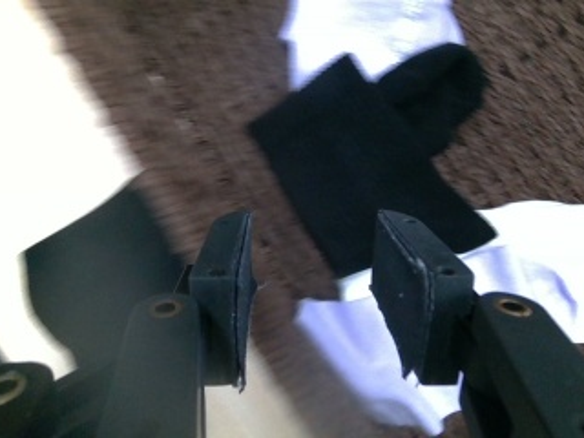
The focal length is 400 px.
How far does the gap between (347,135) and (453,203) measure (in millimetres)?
71

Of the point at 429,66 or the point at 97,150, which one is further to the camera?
the point at 97,150

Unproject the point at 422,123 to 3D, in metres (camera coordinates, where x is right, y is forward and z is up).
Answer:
(0.073, 0.225, 0.054)

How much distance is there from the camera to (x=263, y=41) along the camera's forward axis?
22.8 centimetres

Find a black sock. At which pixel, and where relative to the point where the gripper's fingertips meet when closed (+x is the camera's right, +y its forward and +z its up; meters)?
[367,154], offset (0.037, 0.109, 0.042)

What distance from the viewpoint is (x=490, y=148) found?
0.23 metres

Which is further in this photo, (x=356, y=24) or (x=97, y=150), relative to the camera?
(x=97, y=150)

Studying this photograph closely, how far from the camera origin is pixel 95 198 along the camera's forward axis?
24.4 centimetres

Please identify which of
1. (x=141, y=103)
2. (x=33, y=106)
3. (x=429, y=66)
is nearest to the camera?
(x=141, y=103)

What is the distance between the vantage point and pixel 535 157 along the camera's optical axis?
9.16 inches

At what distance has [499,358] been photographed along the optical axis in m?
0.06

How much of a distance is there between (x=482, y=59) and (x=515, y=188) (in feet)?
0.25

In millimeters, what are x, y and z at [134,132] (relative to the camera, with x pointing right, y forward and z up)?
(-50, 123, 27)

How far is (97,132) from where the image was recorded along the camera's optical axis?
0.24 m

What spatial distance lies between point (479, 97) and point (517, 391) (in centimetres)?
21.3

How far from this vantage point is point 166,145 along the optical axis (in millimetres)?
153

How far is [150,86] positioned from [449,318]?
7.24 inches

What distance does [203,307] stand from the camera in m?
0.07
